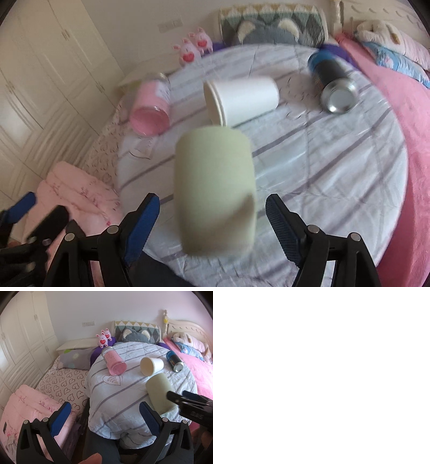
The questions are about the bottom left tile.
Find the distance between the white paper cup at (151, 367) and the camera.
0.254m
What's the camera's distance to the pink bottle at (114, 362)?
0.272m
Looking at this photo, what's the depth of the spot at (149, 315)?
0.831m
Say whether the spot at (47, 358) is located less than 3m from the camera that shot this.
yes
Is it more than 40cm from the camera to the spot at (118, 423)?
no
